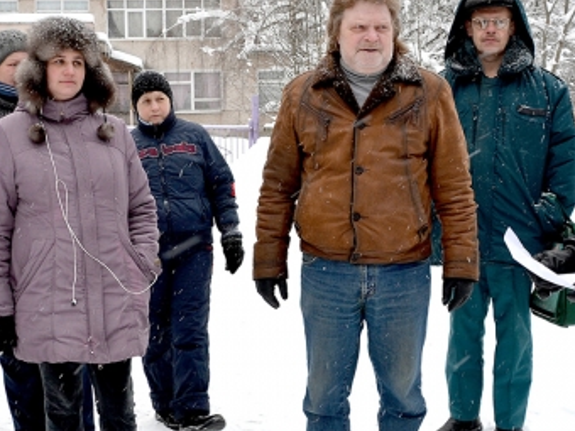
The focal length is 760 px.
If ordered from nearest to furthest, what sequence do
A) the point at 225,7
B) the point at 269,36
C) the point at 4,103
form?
the point at 4,103 → the point at 269,36 → the point at 225,7

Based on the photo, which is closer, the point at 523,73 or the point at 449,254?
the point at 449,254

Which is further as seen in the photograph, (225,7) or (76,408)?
(225,7)

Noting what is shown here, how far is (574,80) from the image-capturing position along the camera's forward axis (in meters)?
21.8

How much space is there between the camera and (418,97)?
9.74 feet

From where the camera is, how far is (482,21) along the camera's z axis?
12.1 feet

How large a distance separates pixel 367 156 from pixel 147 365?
201 centimetres

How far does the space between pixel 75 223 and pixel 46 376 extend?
0.62m

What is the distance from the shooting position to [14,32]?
12.6 ft

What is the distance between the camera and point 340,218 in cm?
297

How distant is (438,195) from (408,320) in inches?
20.2

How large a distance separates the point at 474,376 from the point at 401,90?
1.70 m

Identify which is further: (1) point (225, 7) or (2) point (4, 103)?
(1) point (225, 7)

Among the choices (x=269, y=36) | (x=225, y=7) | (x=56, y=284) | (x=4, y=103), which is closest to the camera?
(x=56, y=284)

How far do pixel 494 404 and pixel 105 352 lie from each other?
200 cm

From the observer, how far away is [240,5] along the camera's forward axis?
63.1 ft

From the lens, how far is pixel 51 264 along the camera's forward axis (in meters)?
2.91

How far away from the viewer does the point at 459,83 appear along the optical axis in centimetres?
385

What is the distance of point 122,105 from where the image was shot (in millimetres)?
25114

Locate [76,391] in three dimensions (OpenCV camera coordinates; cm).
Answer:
(-84, 70, 302)

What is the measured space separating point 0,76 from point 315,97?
1.72 metres

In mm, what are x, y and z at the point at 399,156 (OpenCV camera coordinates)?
(433, -227, 2942)

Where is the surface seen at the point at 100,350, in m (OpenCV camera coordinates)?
(-0.73, 0.53, 2.95)
